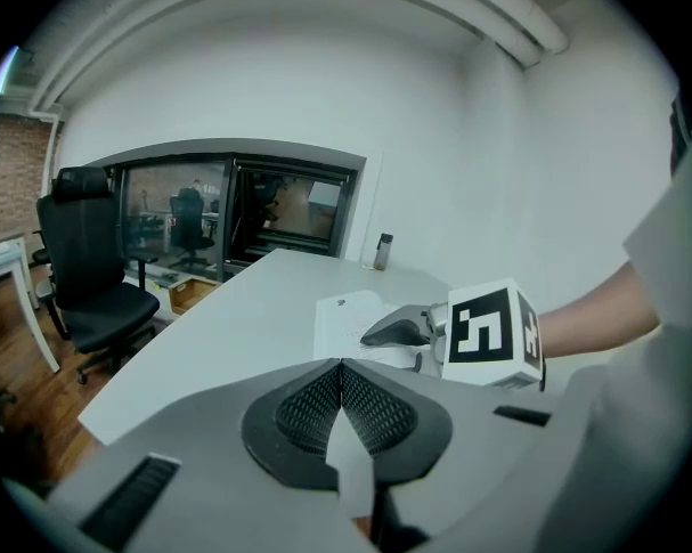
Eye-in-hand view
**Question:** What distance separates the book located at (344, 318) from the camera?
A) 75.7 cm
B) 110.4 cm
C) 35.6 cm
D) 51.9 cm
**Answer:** C

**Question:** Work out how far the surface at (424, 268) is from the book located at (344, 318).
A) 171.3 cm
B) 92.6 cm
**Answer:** B

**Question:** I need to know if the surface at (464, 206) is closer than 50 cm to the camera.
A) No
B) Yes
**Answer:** A

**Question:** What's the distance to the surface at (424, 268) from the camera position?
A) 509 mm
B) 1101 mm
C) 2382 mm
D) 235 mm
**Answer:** B

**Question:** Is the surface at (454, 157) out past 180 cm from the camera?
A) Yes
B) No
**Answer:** B

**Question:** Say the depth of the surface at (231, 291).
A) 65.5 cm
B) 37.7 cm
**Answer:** B

